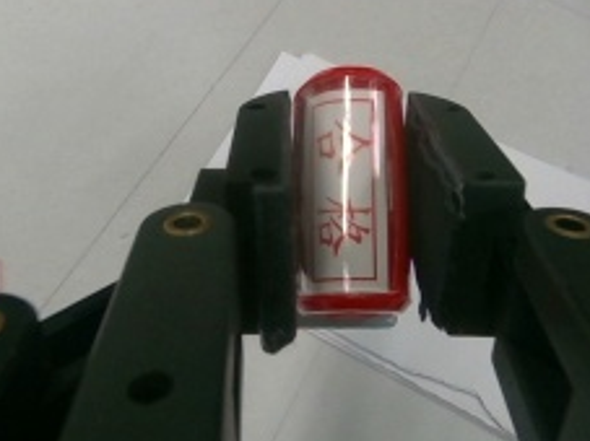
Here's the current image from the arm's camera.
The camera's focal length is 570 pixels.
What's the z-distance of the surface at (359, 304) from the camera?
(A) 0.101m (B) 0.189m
(A) 0.101m

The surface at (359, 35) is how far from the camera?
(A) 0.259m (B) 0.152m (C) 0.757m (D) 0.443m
(A) 0.259m

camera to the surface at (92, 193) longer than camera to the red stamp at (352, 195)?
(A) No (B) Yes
(B) Yes

